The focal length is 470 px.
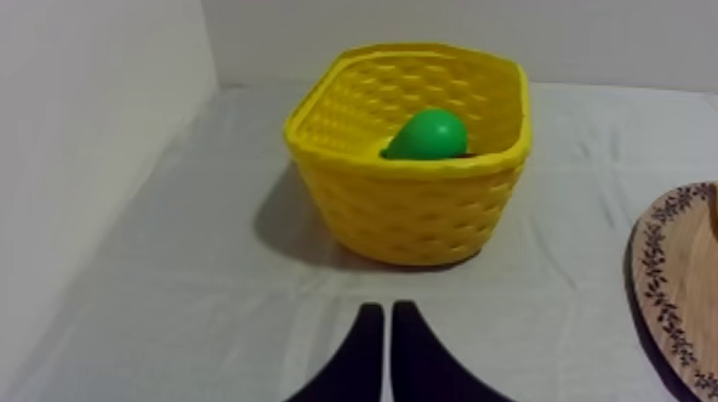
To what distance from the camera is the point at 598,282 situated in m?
0.337

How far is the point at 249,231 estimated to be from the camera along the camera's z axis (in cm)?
44.1

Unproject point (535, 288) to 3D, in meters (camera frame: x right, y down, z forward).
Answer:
(0.139, 0.069, 0.348)

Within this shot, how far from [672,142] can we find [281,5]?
55.5 cm

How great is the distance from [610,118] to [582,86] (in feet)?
0.321

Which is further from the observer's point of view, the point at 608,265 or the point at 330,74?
the point at 330,74

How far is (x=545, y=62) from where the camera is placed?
2.016 ft

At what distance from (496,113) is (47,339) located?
0.481 m

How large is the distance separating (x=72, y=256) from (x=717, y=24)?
0.888 m

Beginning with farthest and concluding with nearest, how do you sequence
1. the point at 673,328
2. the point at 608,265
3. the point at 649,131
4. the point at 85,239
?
the point at 649,131
the point at 85,239
the point at 608,265
the point at 673,328

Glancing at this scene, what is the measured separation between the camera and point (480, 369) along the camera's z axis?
0.988 ft

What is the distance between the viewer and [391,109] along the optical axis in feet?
1.676

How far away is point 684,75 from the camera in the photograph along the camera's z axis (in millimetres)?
570

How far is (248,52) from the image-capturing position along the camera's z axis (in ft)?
2.240

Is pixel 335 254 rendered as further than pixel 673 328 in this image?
Yes

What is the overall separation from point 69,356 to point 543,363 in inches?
15.01

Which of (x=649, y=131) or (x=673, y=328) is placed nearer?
(x=673, y=328)

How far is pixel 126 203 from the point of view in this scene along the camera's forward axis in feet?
1.632

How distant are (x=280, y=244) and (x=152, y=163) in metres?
0.245

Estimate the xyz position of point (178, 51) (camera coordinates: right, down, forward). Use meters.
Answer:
(-0.254, -0.209, 0.602)

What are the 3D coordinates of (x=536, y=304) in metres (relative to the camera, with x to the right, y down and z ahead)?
(0.136, 0.079, 0.336)

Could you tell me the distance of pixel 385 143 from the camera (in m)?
0.509

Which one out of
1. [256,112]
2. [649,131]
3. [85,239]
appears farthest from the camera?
[256,112]
